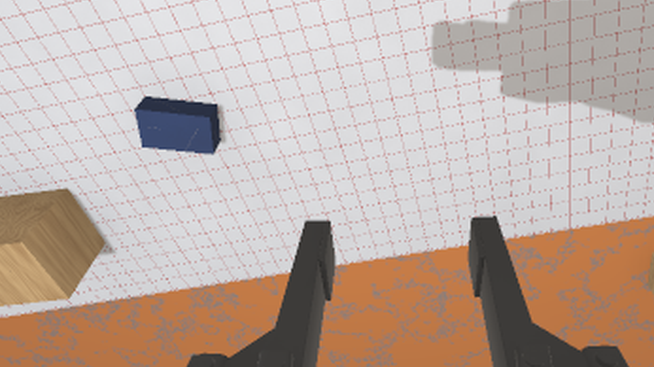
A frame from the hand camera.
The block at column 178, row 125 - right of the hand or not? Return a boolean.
False
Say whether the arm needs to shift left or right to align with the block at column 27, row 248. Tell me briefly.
Left, I think.
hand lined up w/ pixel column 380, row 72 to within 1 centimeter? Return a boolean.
False
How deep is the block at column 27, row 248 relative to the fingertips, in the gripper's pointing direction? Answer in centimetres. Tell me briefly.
Estimated 12 centimeters.
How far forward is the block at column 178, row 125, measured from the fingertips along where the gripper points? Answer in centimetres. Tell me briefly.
Roughly 16 centimeters.
